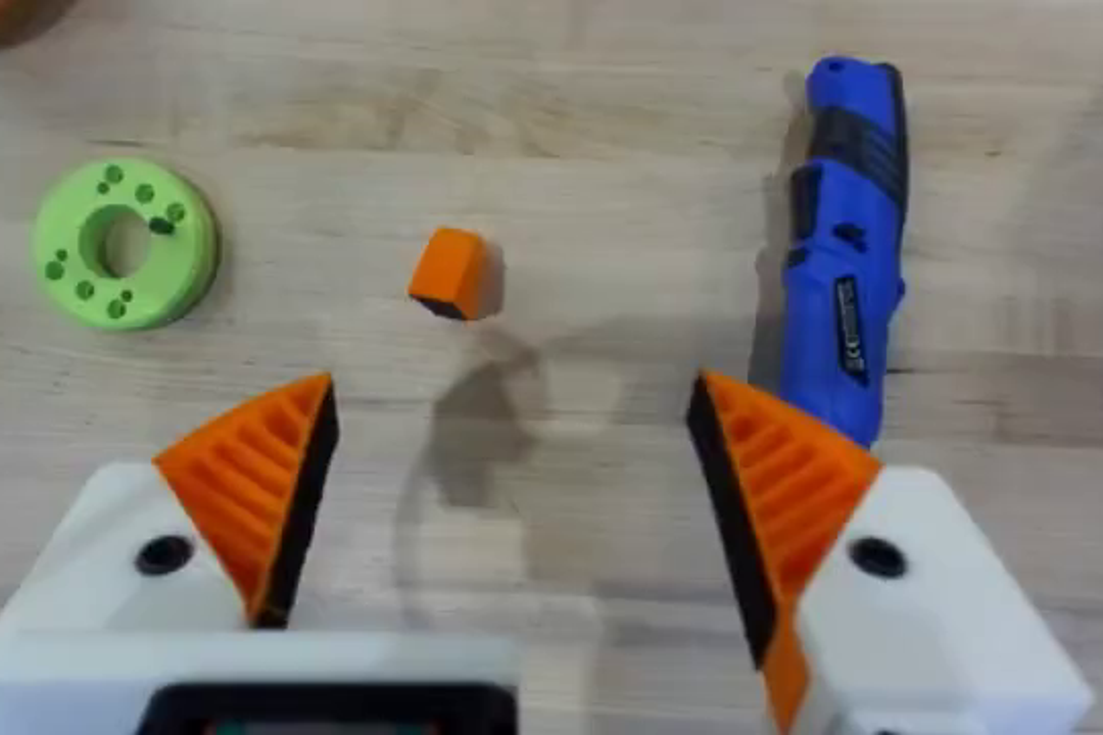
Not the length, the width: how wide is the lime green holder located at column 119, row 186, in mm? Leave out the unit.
92
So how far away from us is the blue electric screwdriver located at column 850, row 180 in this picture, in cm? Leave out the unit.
35.0
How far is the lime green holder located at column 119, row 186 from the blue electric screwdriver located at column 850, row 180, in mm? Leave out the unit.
359
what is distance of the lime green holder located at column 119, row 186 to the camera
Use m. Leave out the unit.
0.379
